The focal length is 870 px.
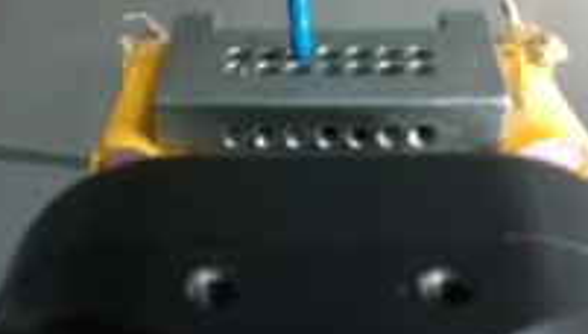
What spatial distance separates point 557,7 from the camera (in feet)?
0.783

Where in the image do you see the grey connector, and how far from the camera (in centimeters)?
(323,80), 11.9 centimeters

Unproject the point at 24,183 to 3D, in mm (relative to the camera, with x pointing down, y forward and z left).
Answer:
(5, 291, 89)

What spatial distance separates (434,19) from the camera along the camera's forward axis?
247 mm

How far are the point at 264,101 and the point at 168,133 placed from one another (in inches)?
0.55

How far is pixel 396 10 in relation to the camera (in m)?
0.248

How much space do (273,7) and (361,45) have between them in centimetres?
13.3

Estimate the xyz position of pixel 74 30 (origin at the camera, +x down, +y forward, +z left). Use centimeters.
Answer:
(-4.1, 27.1, 6.7)

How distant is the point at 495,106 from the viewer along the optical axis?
0.374ft

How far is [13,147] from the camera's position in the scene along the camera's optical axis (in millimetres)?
288

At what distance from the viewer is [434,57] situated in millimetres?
123

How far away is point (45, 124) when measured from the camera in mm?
283

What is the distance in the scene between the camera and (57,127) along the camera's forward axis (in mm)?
282

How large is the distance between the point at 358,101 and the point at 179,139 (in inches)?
0.97
